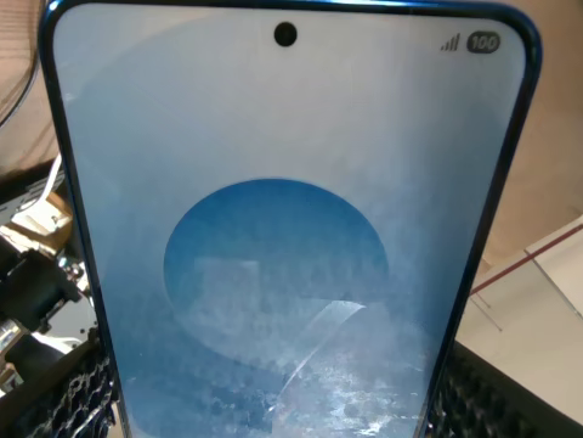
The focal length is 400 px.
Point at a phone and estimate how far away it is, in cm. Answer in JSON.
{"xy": [289, 132], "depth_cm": 6.8}
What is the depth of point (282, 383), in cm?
9.3
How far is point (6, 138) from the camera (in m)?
0.44
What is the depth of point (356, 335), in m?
0.09
